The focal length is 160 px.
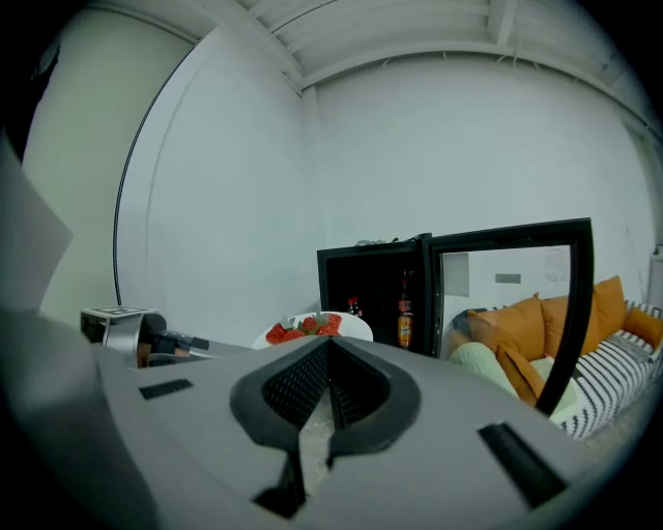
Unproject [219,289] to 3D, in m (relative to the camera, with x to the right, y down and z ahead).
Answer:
(-0.417, 0.098, 0.501)

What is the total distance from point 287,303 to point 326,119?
1297mm

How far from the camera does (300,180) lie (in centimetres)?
93.8

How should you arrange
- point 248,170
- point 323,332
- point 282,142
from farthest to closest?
point 282,142 > point 248,170 > point 323,332

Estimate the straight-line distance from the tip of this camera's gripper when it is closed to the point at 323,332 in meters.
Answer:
0.064

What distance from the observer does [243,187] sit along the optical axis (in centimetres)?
60.0

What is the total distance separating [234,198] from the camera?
1.850 feet

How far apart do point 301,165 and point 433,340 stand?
115.5 cm

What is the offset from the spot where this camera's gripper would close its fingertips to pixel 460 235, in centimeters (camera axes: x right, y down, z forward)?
(29.2, -11.4, 18.3)

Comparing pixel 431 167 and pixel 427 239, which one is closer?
pixel 427 239

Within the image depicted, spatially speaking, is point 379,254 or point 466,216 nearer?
point 379,254

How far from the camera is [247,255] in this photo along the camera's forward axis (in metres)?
0.615

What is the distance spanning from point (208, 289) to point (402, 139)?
1.193m

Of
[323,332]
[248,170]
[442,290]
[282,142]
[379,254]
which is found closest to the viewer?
[323,332]

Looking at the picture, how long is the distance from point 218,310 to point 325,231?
0.710 m

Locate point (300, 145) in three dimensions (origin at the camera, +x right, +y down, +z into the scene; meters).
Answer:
(-0.221, -0.830, 0.943)

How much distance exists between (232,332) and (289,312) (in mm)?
322

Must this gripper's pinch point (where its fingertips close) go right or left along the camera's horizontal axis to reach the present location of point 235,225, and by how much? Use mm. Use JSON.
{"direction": "left", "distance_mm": 387}

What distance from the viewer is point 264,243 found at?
69.7 cm

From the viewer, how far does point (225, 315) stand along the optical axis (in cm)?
51.1

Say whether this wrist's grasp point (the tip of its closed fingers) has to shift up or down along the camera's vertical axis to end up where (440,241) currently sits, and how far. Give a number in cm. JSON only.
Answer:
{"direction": "up", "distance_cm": 10.3}

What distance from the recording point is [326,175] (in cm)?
94.0

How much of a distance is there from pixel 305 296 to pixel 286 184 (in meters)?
0.666

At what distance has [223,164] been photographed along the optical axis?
50.7 centimetres

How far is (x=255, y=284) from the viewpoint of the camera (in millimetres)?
640

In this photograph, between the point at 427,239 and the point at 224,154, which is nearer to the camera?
the point at 427,239

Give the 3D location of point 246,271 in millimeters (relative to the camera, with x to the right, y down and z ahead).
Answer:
(-360, 37, 606)
